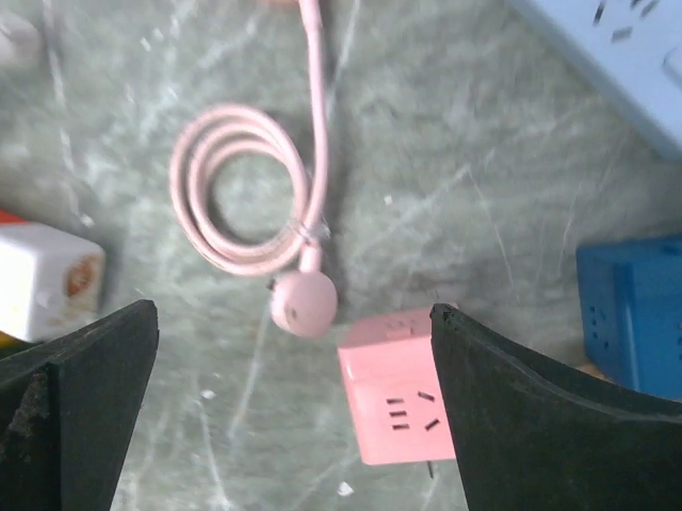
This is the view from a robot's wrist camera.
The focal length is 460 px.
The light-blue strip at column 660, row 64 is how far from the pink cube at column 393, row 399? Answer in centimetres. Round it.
19 cm
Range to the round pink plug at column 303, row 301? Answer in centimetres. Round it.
25 cm
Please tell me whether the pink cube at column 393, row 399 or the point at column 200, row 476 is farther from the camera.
the point at column 200, row 476
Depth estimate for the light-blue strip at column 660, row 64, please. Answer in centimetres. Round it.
21 cm
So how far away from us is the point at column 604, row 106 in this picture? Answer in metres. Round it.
0.24 m
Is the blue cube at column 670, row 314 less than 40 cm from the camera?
yes
